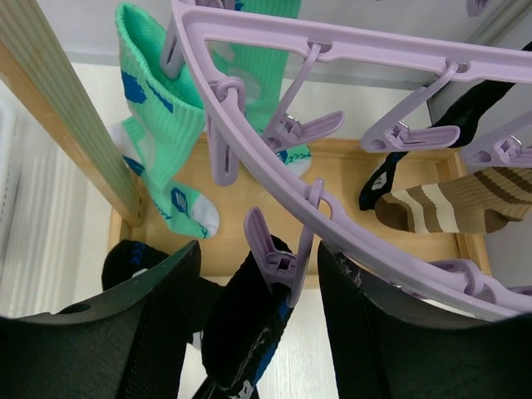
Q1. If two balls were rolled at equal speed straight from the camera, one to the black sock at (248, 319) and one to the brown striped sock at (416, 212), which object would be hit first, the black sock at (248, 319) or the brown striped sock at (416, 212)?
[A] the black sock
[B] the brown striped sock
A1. A

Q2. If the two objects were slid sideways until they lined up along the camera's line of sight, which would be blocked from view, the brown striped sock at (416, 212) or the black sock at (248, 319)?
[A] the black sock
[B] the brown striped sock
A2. B

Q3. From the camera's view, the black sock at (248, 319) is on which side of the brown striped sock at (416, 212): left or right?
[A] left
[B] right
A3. A

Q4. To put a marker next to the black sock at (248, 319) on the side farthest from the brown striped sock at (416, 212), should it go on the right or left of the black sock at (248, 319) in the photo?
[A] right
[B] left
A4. B

